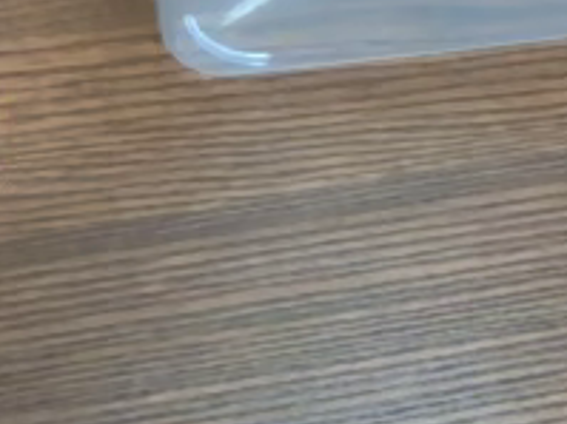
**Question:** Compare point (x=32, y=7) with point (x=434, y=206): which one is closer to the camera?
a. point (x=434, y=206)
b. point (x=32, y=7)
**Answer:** a

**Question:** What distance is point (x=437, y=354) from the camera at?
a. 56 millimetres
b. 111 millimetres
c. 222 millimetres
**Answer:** c

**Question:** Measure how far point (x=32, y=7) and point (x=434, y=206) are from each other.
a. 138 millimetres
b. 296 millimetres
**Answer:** a

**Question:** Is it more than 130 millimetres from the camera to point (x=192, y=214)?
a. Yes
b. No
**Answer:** a

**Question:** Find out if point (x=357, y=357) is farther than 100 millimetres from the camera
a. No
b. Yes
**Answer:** b

